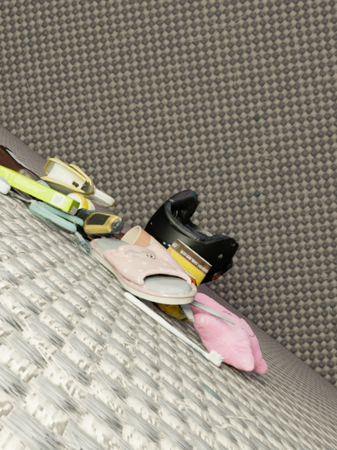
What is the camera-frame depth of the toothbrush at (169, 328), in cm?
85.0
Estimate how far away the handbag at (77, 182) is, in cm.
128.8
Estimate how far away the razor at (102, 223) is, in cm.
103.7
